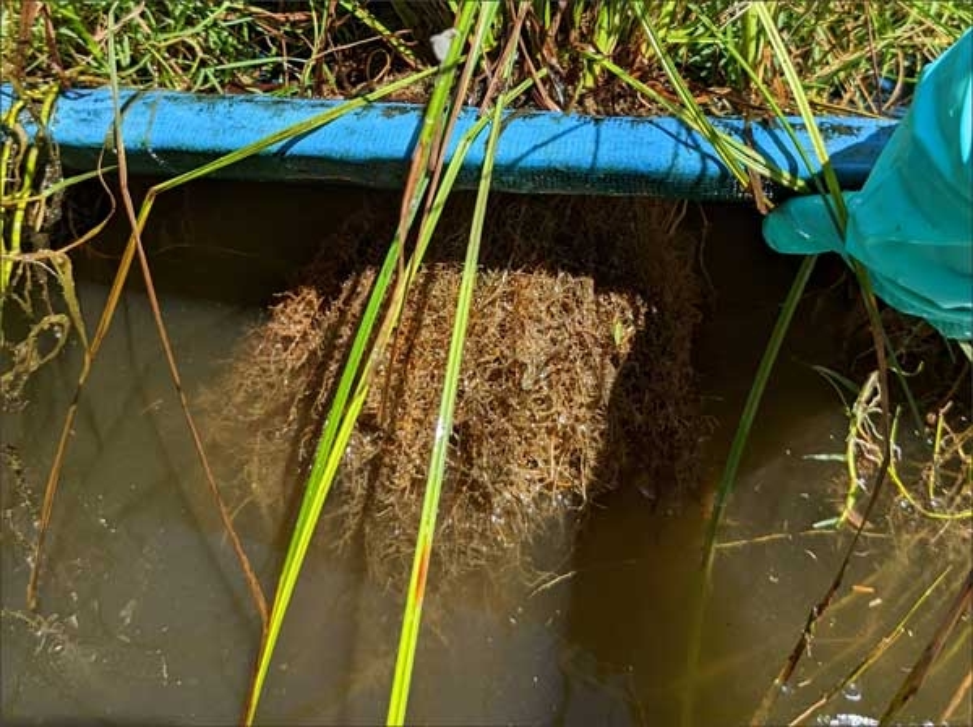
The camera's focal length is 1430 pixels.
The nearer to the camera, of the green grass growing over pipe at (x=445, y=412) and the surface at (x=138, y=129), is the green grass growing over pipe at (x=445, y=412).
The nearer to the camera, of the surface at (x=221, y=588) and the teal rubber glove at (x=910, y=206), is the teal rubber glove at (x=910, y=206).
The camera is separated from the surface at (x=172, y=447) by 92 centimetres.
